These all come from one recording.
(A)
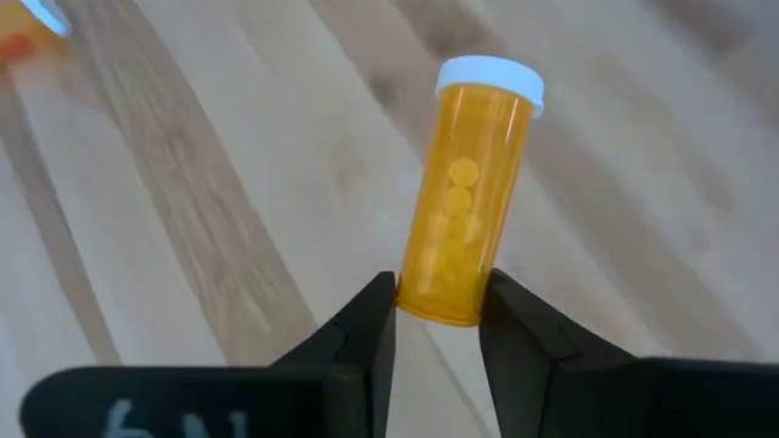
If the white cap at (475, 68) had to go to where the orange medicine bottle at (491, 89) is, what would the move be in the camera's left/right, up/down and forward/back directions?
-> right by 0.3 cm / down by 0.6 cm / back by 0.2 cm
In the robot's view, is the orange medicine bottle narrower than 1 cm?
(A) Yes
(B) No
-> (B) No
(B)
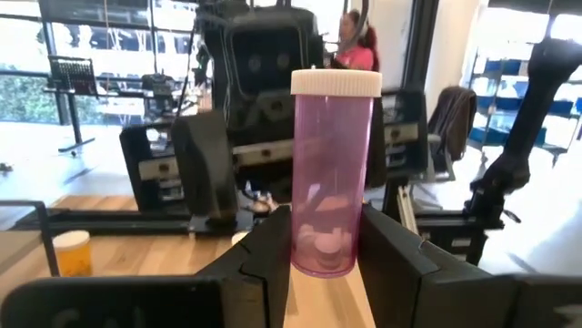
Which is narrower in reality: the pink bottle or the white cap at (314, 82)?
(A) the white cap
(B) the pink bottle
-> (A) the white cap
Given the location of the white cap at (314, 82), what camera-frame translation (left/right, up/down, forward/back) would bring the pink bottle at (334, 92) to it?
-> left by 0.5 cm / up by 0.3 cm / forward by 0.1 cm
